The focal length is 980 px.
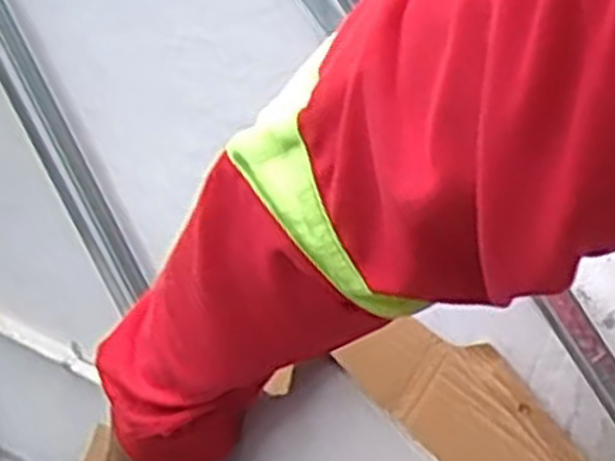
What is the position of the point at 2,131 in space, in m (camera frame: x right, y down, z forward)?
(-0.386, -0.123, 1.333)

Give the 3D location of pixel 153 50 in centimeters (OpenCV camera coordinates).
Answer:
(-16.8, -20.0, 114.8)

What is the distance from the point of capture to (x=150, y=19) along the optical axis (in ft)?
3.69

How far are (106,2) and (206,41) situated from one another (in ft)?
0.39

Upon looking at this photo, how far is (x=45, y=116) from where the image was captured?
1.25 metres

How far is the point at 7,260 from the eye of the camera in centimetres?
142.1

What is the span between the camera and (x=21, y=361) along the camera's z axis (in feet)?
5.10

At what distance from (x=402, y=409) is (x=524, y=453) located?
13.7 cm

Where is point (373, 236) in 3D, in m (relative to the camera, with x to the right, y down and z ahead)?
(0.025, 0.002, 0.357)

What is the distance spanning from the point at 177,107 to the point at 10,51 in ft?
0.71

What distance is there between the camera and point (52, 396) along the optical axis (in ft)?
5.07

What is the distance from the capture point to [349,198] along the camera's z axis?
0.35 metres

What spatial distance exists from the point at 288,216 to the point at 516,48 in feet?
0.52

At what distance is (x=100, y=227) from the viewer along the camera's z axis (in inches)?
51.85

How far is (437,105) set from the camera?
0.30 metres

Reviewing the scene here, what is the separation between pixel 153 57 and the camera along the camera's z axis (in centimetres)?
115.4

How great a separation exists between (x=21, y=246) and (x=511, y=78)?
1.22m
